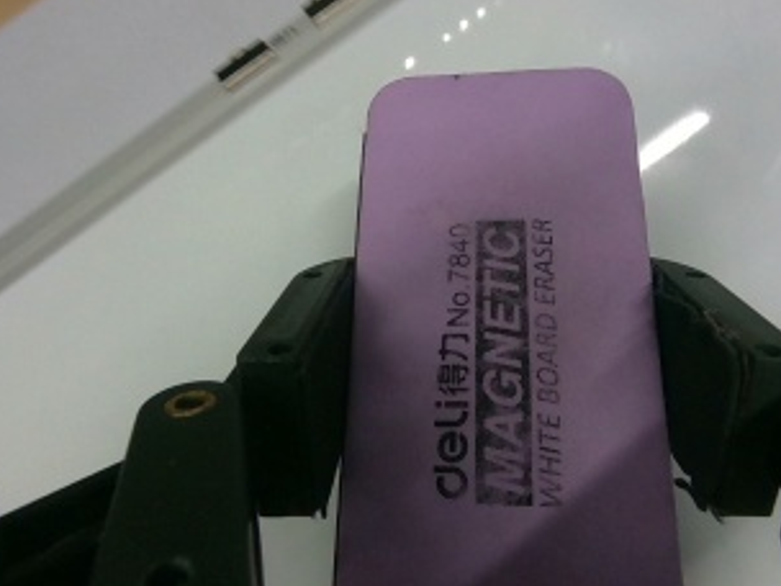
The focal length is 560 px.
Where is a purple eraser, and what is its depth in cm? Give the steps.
Position in the image: (507, 463)
Edges: (355, 330), (653, 330)
Size in the image = 653 - 355 = 298 px
Actual size ≈ 4.3 cm
Depth = focal length * actual size / size in the image = 560 * 4.3 / 298 = 8.1 cm
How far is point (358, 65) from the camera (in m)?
0.162
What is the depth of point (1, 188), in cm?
19.1
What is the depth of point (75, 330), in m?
0.153
